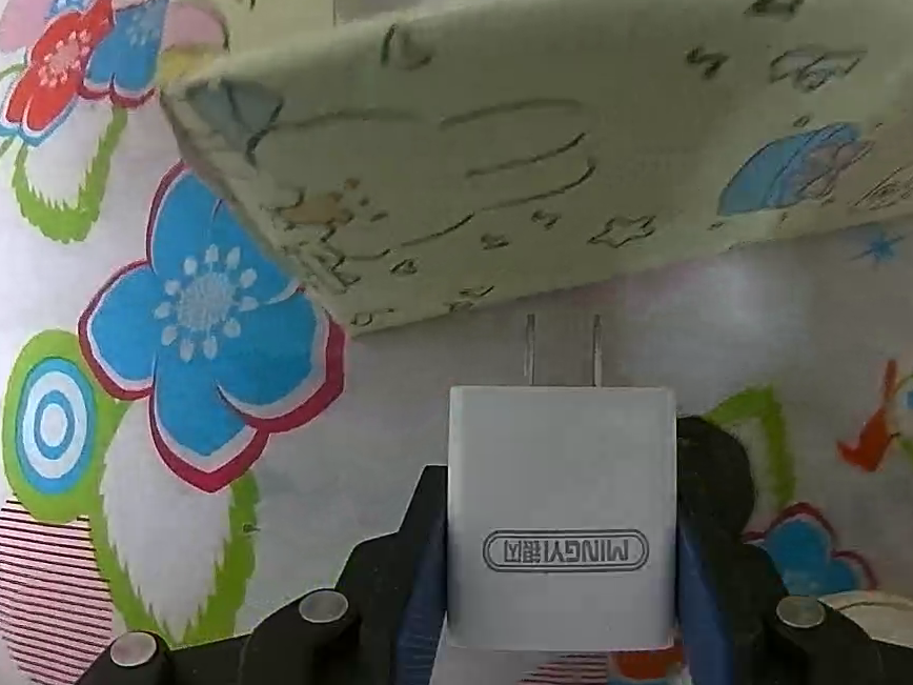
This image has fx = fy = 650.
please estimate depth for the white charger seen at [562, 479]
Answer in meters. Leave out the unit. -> 0.103
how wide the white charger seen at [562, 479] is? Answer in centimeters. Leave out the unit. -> 3.7
